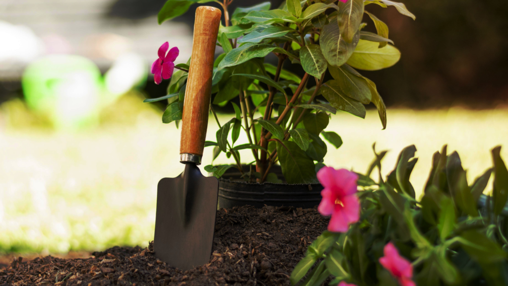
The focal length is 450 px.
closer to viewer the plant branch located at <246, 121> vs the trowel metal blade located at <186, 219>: the trowel metal blade
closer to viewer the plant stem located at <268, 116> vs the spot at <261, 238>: the spot at <261, 238>
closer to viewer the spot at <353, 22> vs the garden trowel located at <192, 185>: the spot at <353, 22>
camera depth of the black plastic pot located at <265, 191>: 0.493 meters
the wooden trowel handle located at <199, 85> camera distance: 0.464 meters
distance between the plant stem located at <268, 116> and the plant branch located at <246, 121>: 0.035 meters
